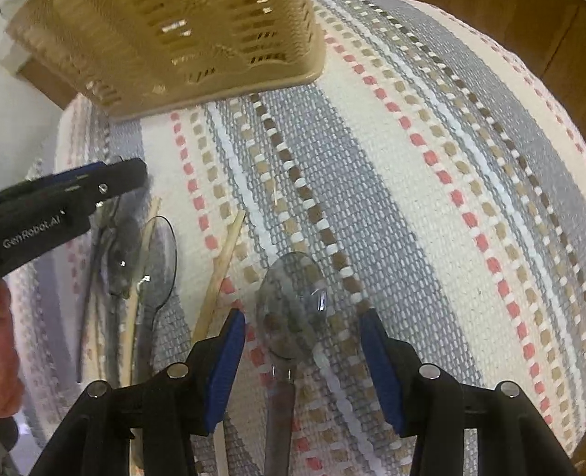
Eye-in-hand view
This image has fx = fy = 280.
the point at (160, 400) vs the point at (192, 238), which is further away point at (192, 238)
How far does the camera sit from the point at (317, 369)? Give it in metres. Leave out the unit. 0.122
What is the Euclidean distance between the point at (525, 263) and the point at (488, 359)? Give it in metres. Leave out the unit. 0.053
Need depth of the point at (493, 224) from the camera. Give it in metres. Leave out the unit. 0.119
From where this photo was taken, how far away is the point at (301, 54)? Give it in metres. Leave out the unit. 0.141
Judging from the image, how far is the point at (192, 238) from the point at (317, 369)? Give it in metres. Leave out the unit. 0.095
